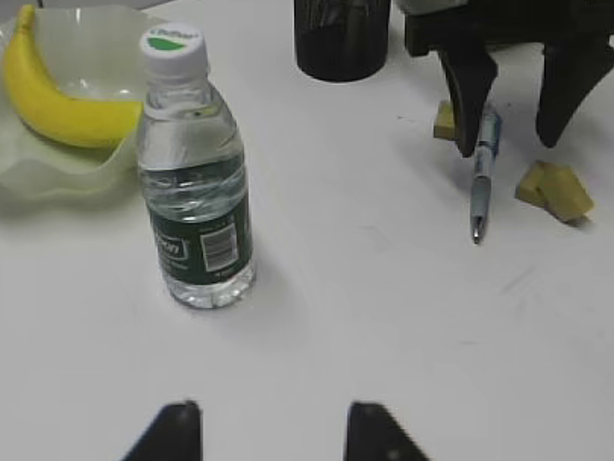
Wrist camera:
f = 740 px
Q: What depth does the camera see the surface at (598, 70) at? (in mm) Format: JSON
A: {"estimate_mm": 469}
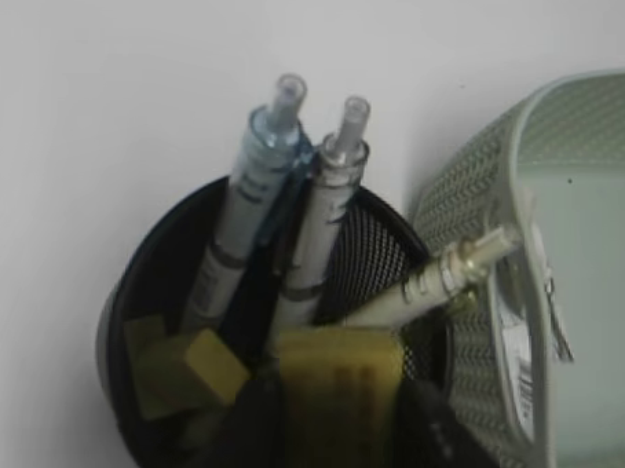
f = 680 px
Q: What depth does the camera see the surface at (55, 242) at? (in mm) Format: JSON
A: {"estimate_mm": 232}
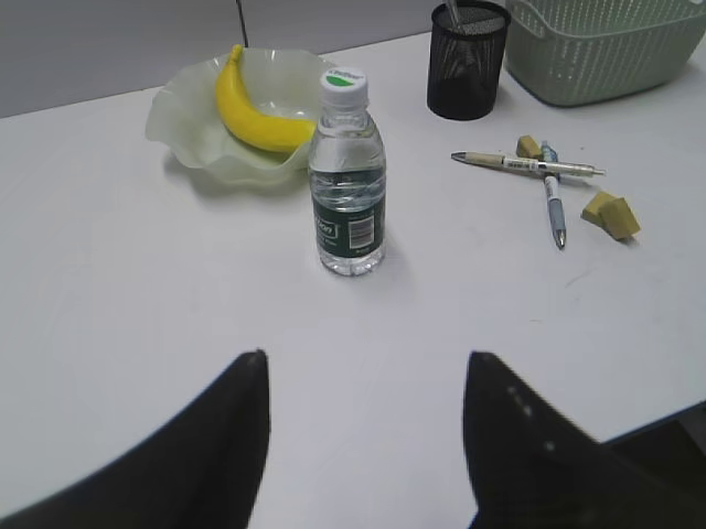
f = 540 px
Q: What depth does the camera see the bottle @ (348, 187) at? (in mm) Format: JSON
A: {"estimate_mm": 384}
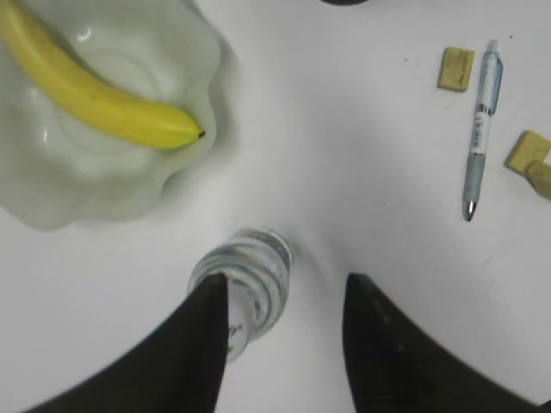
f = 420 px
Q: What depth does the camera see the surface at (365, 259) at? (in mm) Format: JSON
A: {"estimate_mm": 345}
